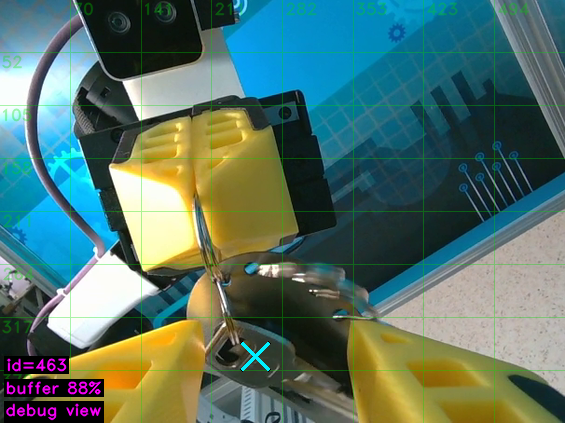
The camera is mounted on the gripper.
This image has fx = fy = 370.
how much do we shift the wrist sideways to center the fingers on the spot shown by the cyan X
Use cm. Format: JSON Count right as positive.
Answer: {"right_cm": -0.5}
